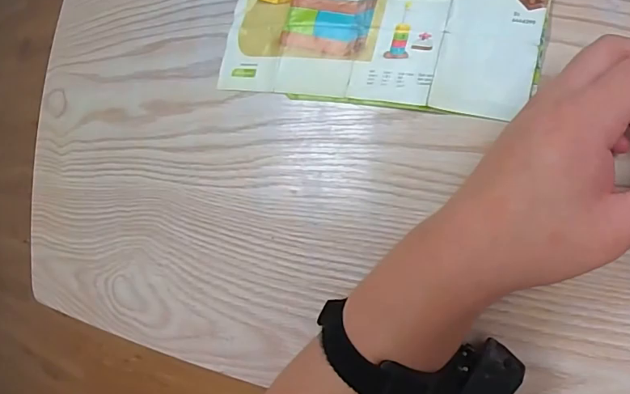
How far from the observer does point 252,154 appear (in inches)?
14.68

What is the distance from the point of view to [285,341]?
355 mm

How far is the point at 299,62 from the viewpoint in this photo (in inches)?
13.78

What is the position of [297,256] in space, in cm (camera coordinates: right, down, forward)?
(-1.2, 4.1, 34.9)

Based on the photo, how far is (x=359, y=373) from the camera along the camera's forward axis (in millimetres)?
240

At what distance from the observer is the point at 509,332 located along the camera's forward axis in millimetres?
273

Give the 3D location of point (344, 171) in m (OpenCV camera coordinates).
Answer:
(0.019, -0.017, 0.332)

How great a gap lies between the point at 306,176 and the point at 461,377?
171mm

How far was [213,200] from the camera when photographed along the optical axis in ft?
1.283

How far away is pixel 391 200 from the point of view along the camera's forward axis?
31.5 centimetres

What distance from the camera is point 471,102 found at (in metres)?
0.287

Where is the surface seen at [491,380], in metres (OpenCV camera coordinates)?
(0.089, 0.095, 0.234)

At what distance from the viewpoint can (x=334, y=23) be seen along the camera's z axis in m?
0.334
